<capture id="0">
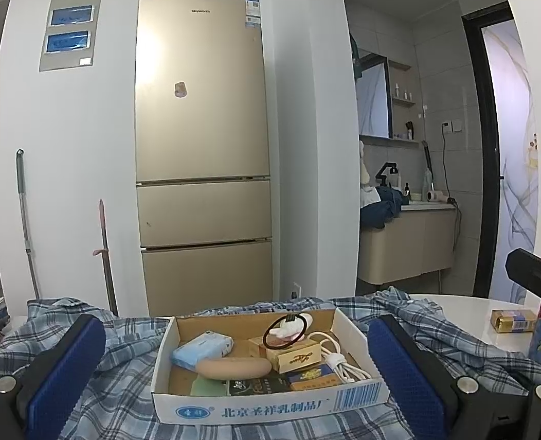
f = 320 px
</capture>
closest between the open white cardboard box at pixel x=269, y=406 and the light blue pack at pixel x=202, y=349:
The open white cardboard box
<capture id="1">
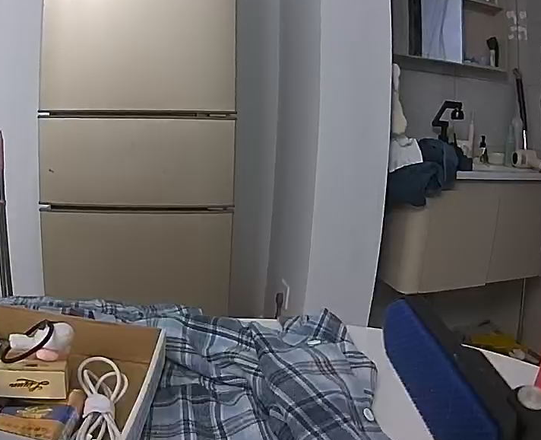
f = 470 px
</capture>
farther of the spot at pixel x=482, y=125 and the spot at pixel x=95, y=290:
The spot at pixel x=482, y=125
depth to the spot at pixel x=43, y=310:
446mm
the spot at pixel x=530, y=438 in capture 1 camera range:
65mm
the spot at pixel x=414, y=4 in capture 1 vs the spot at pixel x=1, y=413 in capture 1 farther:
The spot at pixel x=414, y=4 in capture 1
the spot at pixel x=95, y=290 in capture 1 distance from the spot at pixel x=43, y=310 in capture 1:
806mm
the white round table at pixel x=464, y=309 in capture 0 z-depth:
499mm
